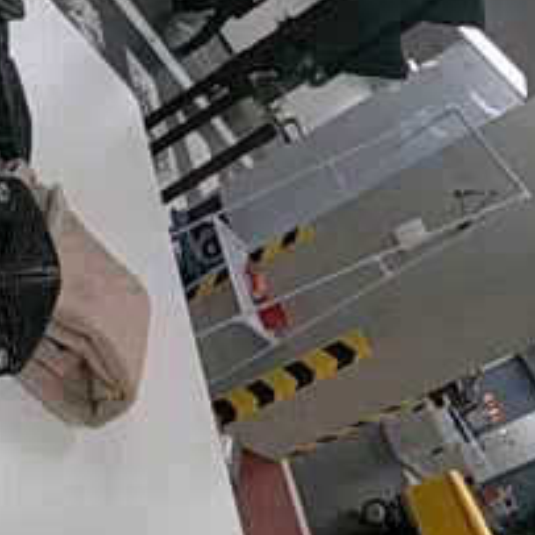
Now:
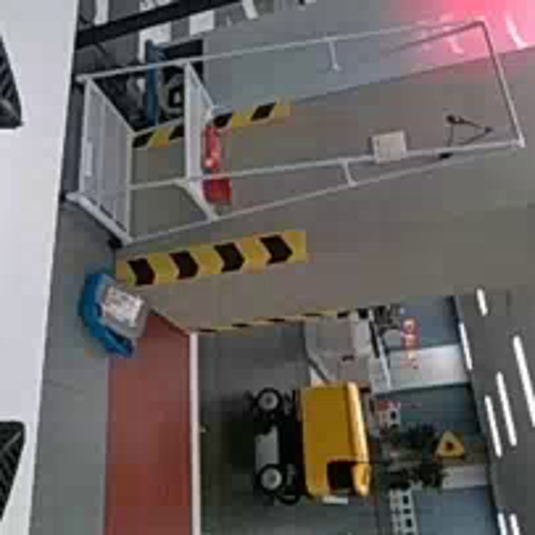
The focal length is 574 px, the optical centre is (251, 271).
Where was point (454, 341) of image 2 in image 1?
out of view
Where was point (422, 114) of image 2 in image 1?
[430, 197]
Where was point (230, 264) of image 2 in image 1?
[303, 381]
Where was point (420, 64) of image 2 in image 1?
[413, 157]
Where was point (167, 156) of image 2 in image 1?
[217, 301]
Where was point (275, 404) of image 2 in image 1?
[383, 514]
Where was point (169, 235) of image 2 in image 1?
[241, 370]
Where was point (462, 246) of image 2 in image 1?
[510, 300]
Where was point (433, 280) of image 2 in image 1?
[495, 341]
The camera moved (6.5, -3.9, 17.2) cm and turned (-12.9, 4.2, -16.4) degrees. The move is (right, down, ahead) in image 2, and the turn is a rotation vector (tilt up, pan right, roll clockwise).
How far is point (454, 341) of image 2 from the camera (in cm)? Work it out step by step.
Match in image 1: out of view, so can't triangulate
Estimated depth ≈ 1259.9 cm
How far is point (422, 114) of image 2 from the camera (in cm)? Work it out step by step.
Match in image 1: (430, 197)
Lens distortion: small
Without the rotation = (430, 197) rotated by (12.9, -4.2, 16.4) degrees = (425, 115)
Shift in x = 425 - 422 = 3 px, too small to triangulate
Estimated depth ≈ 220.9 cm
